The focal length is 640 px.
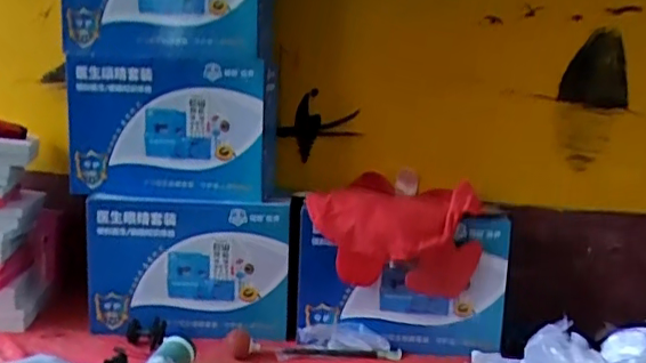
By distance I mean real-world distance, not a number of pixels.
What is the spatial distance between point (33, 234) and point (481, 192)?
1.351 m

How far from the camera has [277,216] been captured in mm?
1386

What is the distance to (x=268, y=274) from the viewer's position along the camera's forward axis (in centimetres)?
142.5

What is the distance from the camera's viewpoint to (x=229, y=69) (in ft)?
4.479

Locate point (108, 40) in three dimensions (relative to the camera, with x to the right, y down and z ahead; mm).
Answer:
(-471, -310, 1399)

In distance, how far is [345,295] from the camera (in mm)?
1412

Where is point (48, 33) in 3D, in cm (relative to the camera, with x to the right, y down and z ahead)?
(-66.8, -36.0, 154.5)

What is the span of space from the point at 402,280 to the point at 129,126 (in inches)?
27.11

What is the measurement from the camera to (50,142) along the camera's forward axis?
1.705 meters

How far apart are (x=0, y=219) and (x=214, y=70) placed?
60.3cm

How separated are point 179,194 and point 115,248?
0.189 metres

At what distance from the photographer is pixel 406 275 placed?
1381 millimetres

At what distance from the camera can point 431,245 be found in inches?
53.27

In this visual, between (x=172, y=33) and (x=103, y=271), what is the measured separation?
0.553 metres

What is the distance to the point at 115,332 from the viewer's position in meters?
1.458

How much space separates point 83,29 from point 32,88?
14.21 inches

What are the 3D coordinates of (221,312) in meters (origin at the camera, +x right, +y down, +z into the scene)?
(-0.230, 0.298, 1.449)

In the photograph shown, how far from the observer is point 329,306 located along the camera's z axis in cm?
142.2
